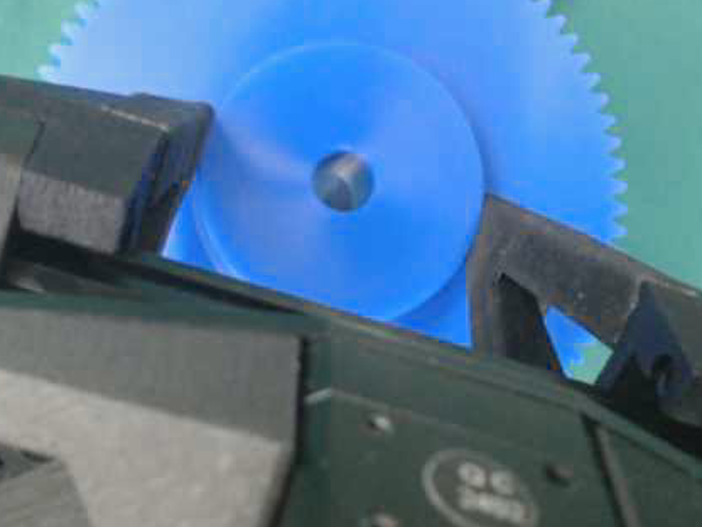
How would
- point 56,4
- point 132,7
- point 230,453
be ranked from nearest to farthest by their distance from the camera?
1. point 230,453
2. point 132,7
3. point 56,4

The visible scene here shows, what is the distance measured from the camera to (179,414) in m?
0.091

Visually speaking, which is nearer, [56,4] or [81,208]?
[81,208]

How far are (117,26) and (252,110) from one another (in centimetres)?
2.6

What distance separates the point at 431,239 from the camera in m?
0.176

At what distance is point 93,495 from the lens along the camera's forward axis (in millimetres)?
92

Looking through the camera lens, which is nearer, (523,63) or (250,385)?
(250,385)

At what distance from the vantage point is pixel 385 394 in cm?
10.0

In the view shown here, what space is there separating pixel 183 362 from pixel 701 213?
24.6 cm

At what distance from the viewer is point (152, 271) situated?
12.8cm

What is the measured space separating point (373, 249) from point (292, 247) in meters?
0.013

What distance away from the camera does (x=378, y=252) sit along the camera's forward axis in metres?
0.176

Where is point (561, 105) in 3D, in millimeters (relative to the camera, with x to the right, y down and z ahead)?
(34, -26, 178)

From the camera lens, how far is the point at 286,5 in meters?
0.174

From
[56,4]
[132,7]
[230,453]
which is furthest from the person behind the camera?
[56,4]

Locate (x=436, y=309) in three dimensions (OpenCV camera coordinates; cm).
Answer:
(1.4, 0.8, 18.1)

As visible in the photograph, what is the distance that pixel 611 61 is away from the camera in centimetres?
30.2

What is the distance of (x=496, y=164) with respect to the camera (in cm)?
17.9

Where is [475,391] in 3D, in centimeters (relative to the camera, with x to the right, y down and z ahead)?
(1.2, 1.2, 10.5)

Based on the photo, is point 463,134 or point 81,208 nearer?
point 81,208

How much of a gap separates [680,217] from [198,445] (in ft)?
0.812
